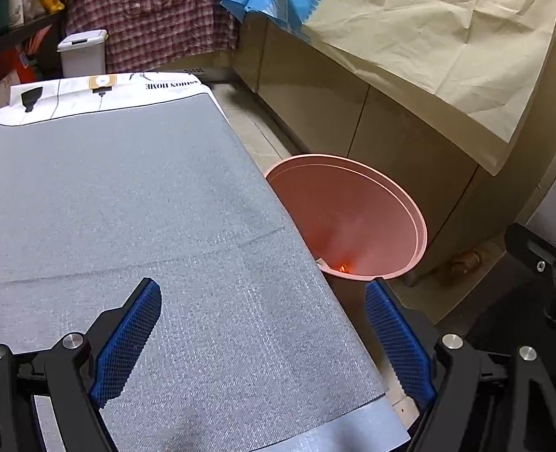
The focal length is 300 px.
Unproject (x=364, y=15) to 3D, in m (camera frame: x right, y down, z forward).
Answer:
(0.174, -0.401, 0.450)

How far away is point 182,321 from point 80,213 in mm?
166

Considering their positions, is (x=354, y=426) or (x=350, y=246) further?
(x=350, y=246)

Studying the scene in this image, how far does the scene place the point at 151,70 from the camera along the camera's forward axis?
1.17 meters

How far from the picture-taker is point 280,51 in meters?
0.87

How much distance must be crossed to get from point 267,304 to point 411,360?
0.550 feet

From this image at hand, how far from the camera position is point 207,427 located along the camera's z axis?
15.9 centimetres

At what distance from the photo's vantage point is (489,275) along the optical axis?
0.32 m

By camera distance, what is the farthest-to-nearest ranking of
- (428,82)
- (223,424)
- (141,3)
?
(141,3)
(428,82)
(223,424)

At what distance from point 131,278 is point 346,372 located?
0.19 meters

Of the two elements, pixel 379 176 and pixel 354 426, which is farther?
pixel 379 176

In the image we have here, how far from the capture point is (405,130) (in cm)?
50.3

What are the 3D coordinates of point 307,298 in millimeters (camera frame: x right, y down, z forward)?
(25, 59, 238)

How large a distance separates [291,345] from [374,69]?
46.5cm

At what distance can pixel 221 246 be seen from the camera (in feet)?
0.88

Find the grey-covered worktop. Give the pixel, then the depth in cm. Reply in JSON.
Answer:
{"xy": [81, 225], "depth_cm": 25.3}

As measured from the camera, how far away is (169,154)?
1.167ft

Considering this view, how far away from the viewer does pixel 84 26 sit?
33.76 inches
